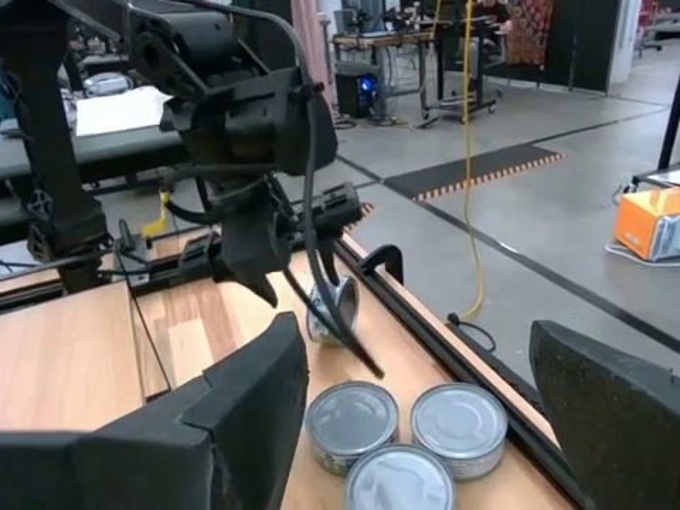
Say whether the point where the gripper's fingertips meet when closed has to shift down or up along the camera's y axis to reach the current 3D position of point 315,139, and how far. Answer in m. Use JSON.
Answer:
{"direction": "up", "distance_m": 0.106}

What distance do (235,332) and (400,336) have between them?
0.705 feet

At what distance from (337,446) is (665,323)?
75.29 inches

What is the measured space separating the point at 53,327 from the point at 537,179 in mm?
3420

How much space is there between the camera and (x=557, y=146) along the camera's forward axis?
3900 millimetres

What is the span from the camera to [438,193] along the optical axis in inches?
128.31

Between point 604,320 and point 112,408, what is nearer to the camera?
point 112,408

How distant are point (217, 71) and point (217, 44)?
21 mm

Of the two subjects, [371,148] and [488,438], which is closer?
[488,438]

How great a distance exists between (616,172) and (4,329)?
373.2 centimetres

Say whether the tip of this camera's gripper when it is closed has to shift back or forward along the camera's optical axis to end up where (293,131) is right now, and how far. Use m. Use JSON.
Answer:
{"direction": "forward", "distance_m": 0.229}

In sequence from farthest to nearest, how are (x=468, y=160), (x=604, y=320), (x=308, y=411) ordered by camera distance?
1. (x=468, y=160)
2. (x=604, y=320)
3. (x=308, y=411)

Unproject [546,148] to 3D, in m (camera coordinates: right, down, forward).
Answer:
(1.811, -0.940, 3.893)

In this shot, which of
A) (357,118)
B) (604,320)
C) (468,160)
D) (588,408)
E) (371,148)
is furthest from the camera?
(357,118)

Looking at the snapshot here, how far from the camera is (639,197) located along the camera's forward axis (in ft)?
7.302

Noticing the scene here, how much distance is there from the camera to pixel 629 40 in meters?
5.091

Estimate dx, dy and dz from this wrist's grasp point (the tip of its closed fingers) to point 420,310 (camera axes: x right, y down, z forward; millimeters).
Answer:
(85, 54, 487)

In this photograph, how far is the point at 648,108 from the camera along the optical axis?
4739 mm

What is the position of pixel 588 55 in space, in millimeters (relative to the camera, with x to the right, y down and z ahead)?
(2951, -2367, 5207)

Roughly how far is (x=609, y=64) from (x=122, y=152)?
18.978ft

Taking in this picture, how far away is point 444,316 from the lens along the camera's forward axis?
2.001 meters

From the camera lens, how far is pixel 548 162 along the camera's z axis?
3.571 meters

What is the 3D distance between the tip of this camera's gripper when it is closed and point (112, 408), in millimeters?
273

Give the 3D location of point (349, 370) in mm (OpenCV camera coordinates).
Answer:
(12, 131, 524)

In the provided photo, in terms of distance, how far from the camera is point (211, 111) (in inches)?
14.69

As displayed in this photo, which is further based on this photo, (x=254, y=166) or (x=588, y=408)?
(x=254, y=166)

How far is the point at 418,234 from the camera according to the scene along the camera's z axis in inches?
107.72
